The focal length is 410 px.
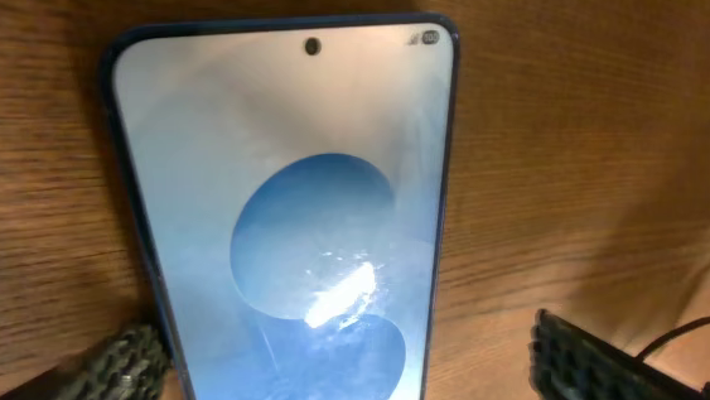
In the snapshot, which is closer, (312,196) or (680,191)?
(312,196)

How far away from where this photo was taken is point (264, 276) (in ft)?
0.303

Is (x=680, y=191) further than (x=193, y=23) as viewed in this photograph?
Yes

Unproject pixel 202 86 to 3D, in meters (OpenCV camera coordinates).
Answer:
(-0.027, -0.020, 0.072)

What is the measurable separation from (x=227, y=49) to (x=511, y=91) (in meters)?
0.086

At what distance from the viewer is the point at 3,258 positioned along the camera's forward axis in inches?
3.01

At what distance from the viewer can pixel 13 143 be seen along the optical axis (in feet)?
0.230

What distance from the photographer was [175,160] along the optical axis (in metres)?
0.075

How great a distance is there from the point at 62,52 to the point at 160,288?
0.155ft

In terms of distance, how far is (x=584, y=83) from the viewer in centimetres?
13.7

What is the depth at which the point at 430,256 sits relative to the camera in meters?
0.114

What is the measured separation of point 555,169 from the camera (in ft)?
0.487

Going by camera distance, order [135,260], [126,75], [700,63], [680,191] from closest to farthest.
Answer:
[126,75] → [135,260] → [700,63] → [680,191]

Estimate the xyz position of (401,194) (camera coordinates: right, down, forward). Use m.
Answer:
(0.011, -0.001, 0.100)

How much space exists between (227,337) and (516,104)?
105mm

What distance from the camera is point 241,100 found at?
75 millimetres

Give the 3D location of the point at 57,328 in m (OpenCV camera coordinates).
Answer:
(-0.064, 0.028, 0.086)

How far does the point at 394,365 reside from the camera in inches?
4.93

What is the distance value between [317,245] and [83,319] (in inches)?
2.10

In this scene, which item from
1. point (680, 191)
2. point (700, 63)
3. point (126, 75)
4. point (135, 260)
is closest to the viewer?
point (126, 75)

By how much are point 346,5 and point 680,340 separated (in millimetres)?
365

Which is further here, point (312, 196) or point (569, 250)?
point (569, 250)

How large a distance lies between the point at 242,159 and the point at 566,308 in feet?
0.590
